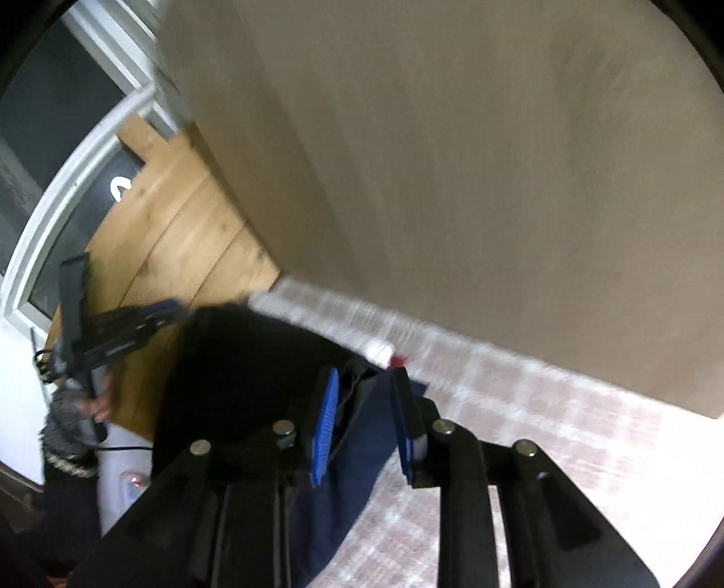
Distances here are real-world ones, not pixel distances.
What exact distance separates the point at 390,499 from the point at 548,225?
23.4 centimetres

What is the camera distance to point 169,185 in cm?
29.7

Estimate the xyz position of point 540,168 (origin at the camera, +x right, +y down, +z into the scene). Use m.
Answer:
(0.080, -0.059, 0.094)

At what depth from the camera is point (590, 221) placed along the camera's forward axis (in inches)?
3.57

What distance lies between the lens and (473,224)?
0.472 feet

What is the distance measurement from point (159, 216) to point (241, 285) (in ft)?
0.544

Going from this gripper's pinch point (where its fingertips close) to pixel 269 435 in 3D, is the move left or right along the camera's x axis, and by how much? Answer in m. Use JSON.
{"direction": "left", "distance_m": 0.028}

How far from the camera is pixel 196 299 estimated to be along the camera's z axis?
1.148ft

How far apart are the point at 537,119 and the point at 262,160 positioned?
0.234m

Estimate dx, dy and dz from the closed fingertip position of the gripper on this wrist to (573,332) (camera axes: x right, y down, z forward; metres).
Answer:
(0.137, -0.017, 0.012)

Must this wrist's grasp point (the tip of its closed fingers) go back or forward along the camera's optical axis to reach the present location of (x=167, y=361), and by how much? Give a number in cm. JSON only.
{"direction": "forward", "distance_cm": 19.0}

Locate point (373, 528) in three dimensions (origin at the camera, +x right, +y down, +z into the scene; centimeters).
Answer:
(1.1, 19.9, 18.4)

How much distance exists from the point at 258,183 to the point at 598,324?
32.2cm

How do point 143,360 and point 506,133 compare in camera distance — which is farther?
point 143,360

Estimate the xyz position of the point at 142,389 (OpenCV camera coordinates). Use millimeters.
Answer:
(-310, 124, 293)

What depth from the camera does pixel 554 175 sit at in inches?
3.59

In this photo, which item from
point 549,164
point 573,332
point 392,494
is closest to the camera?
point 549,164

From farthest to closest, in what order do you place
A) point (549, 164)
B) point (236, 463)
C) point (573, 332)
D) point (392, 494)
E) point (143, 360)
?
point (143, 360)
point (392, 494)
point (573, 332)
point (549, 164)
point (236, 463)

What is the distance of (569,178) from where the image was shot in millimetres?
86

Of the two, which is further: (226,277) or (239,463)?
(226,277)

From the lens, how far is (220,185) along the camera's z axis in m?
0.350

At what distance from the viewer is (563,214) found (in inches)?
3.92

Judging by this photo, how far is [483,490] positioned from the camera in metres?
0.047

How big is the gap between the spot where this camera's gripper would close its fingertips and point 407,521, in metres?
0.160

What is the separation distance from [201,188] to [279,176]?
18.8 centimetres

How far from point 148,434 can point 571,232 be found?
518 mm

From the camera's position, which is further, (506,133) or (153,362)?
(153,362)
